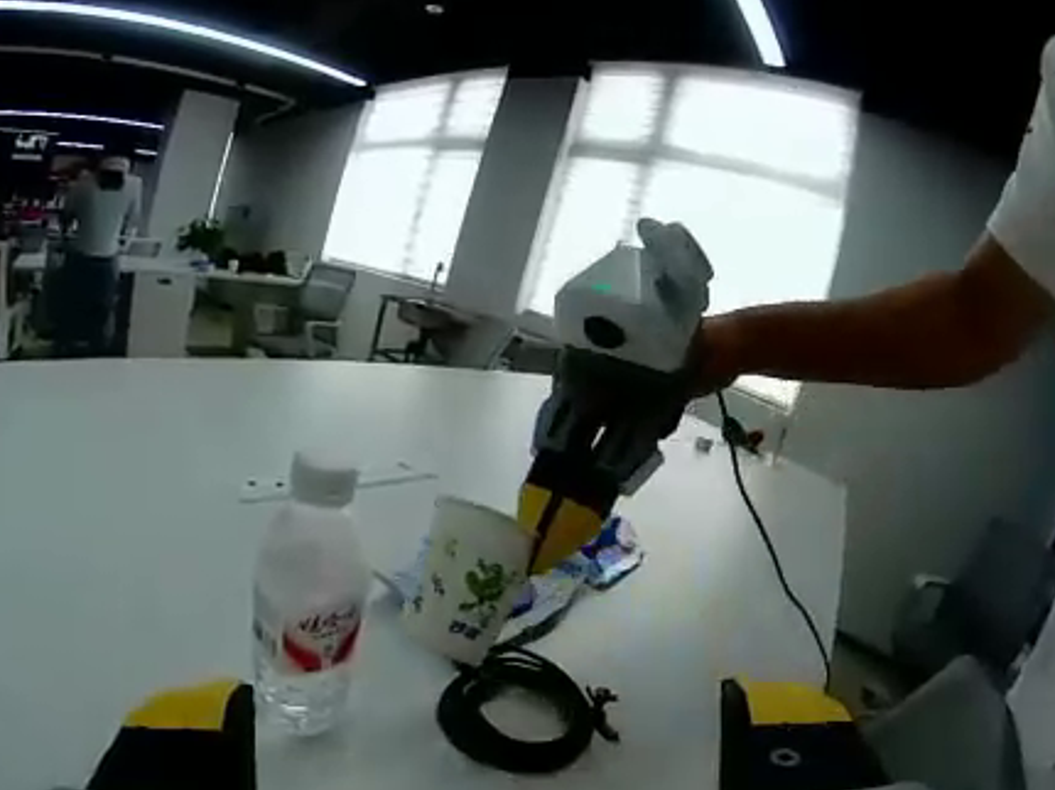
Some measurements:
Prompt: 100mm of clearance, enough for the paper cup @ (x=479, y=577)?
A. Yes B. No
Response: A. Yes

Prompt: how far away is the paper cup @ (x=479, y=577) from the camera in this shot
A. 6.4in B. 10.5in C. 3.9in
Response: B. 10.5in

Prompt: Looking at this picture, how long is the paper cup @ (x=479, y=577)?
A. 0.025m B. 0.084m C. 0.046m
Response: B. 0.084m

